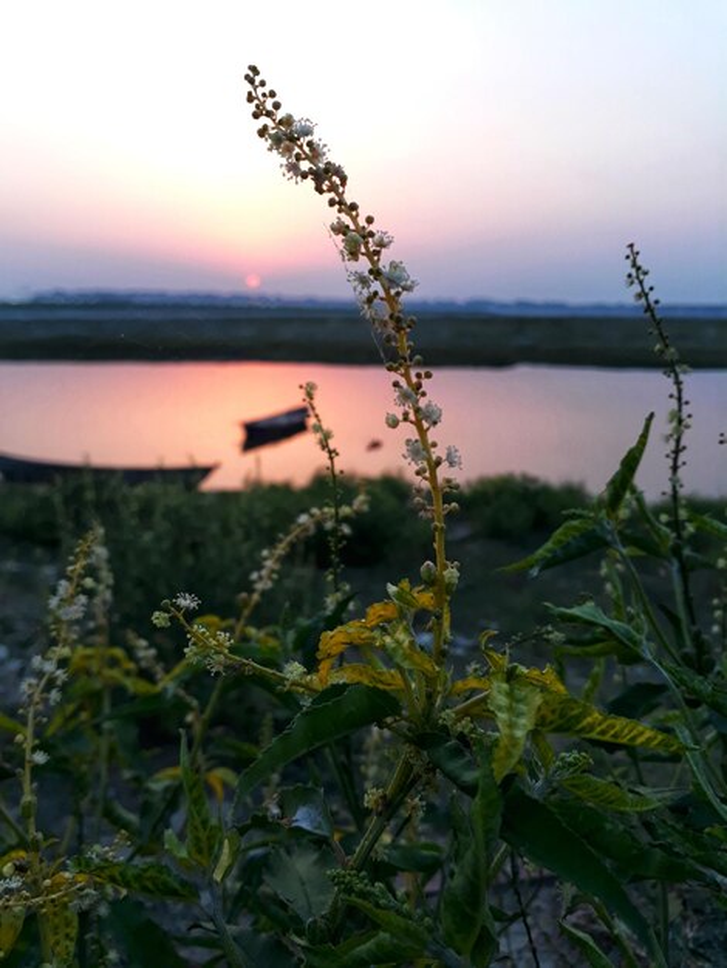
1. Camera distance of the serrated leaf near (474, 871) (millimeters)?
782 mm
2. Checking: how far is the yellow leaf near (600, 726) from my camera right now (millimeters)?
827 mm
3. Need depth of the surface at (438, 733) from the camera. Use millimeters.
832 mm
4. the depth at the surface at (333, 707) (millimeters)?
820 mm
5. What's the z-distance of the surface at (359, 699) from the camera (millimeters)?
823 mm
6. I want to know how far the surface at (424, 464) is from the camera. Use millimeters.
850 mm
